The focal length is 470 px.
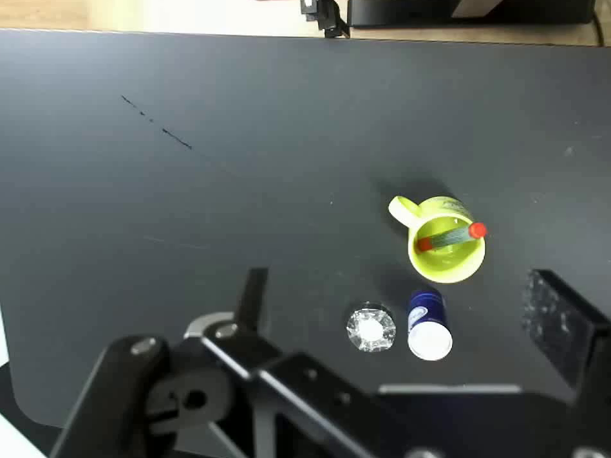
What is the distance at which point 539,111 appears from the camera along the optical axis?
1.894ft

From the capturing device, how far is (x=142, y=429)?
3.48 inches

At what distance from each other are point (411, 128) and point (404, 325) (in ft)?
0.945

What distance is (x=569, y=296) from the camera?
13.5 centimetres

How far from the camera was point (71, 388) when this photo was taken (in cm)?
86.4

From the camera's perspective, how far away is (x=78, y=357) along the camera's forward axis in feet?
2.752

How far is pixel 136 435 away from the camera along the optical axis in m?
0.084

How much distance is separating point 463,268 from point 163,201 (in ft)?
1.441

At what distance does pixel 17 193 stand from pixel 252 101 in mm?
424

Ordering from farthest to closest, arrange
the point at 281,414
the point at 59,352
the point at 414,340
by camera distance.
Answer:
the point at 59,352 > the point at 414,340 > the point at 281,414

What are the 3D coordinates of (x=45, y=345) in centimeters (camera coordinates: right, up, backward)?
(-46.3, -20.7, -84.6)

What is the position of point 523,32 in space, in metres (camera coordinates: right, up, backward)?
(0.550, 0.496, -1.186)

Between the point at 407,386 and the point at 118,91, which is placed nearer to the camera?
the point at 118,91

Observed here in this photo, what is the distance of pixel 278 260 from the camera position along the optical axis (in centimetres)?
70.7

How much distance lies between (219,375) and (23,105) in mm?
762

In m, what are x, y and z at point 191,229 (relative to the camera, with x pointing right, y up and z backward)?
(-0.173, -0.002, -0.720)

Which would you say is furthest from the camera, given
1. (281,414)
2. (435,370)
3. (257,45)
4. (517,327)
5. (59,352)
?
(59,352)

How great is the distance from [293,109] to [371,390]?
446 mm

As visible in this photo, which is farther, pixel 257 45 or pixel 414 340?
pixel 257 45

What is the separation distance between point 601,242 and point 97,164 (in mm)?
716

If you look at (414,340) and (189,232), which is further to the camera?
(189,232)

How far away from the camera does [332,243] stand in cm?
68.1

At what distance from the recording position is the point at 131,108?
0.682 meters
